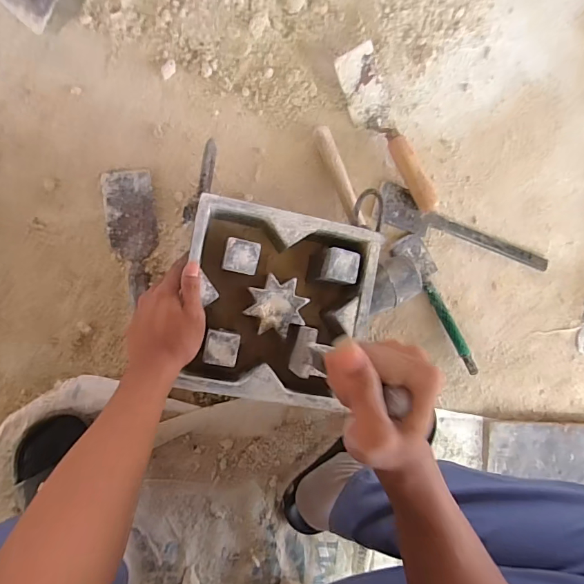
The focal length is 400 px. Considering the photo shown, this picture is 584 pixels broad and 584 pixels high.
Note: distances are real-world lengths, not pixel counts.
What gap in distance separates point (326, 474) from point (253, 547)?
16.5cm

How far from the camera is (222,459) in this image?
1.919 feet

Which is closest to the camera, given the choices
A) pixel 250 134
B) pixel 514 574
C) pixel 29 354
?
pixel 514 574

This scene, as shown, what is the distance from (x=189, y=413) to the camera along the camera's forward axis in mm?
573

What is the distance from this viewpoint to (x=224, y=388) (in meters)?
0.47

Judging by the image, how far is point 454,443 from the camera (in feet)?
2.17

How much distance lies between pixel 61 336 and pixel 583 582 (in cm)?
65.9

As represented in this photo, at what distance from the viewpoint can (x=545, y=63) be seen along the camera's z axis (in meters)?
0.72

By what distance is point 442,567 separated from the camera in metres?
0.30

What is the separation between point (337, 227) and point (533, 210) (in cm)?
42.2

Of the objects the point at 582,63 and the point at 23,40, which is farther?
the point at 582,63

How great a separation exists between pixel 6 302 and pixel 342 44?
64.0 cm

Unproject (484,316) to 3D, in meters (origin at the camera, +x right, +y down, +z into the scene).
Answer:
(0.322, 0.041, 0.680)

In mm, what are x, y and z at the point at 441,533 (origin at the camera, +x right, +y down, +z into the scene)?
(108, 176, 291)

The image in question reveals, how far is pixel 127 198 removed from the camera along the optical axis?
572 mm

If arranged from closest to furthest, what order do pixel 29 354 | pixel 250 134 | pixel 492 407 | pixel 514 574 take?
pixel 514 574 < pixel 29 354 < pixel 250 134 < pixel 492 407

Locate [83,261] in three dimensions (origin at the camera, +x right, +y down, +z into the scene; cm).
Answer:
(-29.9, -4.3, 56.8)

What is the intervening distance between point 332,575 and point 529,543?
324 mm

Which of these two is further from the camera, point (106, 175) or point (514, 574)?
point (106, 175)

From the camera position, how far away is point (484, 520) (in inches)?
17.34

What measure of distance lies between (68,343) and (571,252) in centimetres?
83.8

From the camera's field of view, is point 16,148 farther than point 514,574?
Yes

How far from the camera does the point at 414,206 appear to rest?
0.65m
